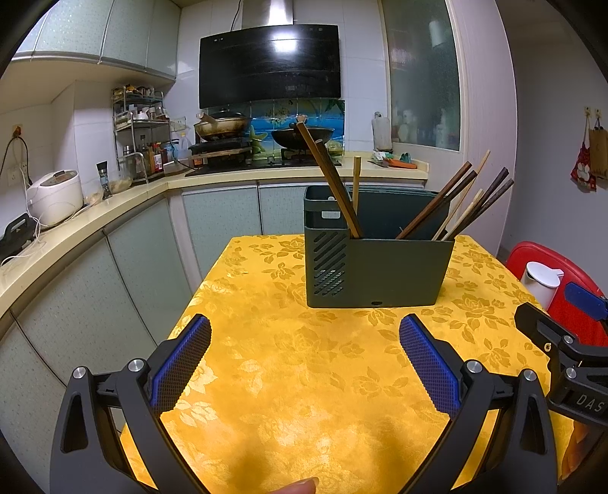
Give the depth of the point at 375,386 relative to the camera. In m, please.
Around 0.219 m
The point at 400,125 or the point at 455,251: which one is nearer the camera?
The point at 455,251
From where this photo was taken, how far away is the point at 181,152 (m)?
Around 1.240 m
